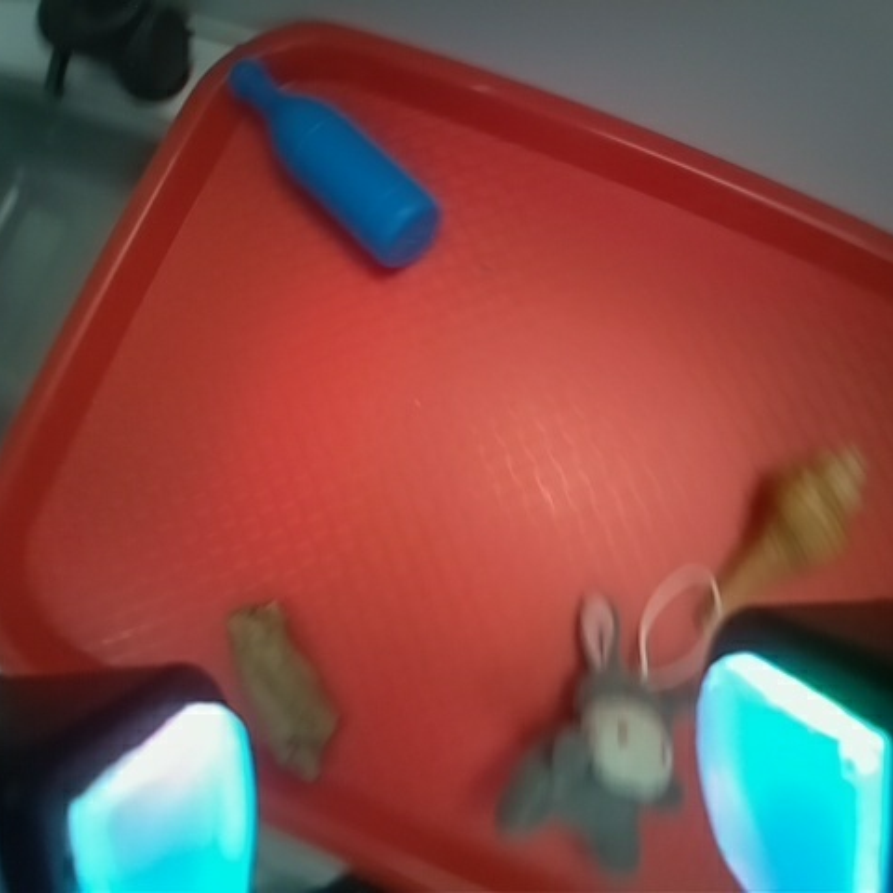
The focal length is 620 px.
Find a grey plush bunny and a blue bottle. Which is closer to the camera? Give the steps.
Grey plush bunny: pixel (590, 780), depth ~ 19.7 cm
Blue bottle: pixel (374, 199), depth ~ 23.2 cm
Compare the depths: 19.7 < 23.2
Closer: grey plush bunny
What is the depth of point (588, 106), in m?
0.26
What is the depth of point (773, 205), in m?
0.25
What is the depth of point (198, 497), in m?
0.24
